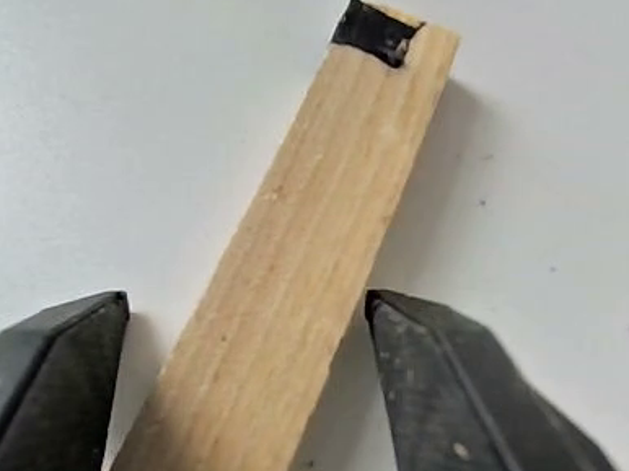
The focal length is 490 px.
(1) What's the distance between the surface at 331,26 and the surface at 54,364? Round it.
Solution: 11 cm
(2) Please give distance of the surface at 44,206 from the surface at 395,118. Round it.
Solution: 8 cm
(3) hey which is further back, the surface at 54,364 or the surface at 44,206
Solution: the surface at 44,206
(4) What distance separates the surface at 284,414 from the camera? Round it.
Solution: 8 cm
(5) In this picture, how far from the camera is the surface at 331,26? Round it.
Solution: 13 cm
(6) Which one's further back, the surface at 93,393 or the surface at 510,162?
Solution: the surface at 510,162
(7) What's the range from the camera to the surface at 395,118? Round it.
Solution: 11 cm
